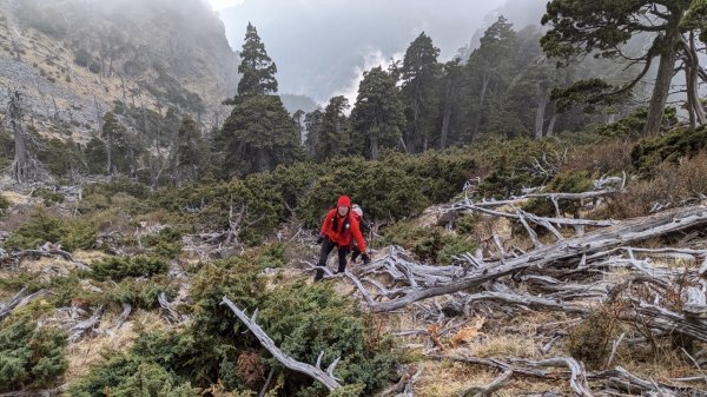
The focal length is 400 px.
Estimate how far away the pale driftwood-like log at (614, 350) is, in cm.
241.6
